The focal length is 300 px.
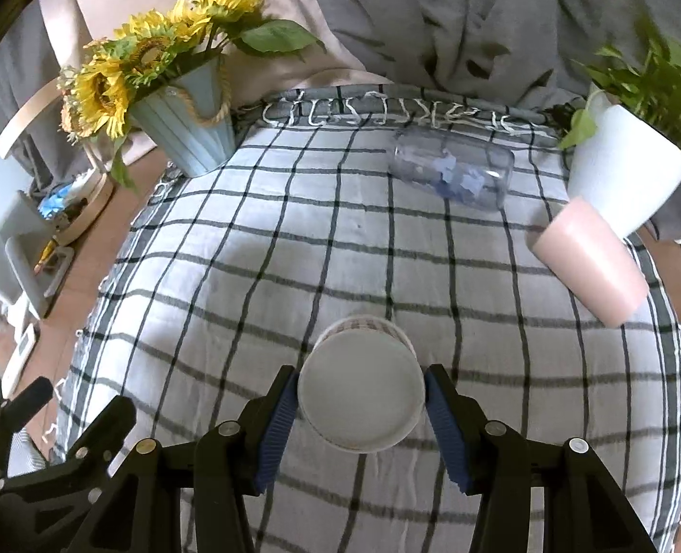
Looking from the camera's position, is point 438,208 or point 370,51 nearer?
point 438,208

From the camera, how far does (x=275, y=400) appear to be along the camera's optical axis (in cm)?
8.7

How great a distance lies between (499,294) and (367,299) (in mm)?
115

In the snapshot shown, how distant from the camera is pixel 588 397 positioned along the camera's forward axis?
0.531 ft

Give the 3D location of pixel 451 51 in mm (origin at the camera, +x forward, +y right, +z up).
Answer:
(292, 141, 309)

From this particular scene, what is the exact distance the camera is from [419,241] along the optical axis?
0.268 meters

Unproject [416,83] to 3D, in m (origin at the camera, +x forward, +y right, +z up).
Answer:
(0.363, 0.107, 0.290)

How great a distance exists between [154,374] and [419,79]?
494mm

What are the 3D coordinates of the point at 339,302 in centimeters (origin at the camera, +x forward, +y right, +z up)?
(24.4, -0.1, -2.2)

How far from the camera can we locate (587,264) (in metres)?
0.178

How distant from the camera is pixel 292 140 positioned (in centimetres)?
40.6

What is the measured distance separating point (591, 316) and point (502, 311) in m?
0.098

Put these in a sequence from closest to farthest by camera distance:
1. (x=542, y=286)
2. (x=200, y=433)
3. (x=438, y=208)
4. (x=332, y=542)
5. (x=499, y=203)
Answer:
(x=332, y=542), (x=200, y=433), (x=542, y=286), (x=499, y=203), (x=438, y=208)

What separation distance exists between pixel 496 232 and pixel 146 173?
1.975ft

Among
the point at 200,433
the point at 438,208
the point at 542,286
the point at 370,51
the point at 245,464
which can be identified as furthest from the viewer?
the point at 370,51

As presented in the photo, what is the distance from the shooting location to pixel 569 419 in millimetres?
157

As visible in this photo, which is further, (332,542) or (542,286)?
(542,286)

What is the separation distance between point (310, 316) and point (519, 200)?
25.9cm

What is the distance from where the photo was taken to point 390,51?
33.0 centimetres

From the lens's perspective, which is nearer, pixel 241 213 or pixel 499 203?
pixel 499 203

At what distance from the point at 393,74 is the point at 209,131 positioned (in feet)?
0.932

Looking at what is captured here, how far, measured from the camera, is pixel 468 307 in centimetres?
22.4

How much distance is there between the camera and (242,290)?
0.266 m
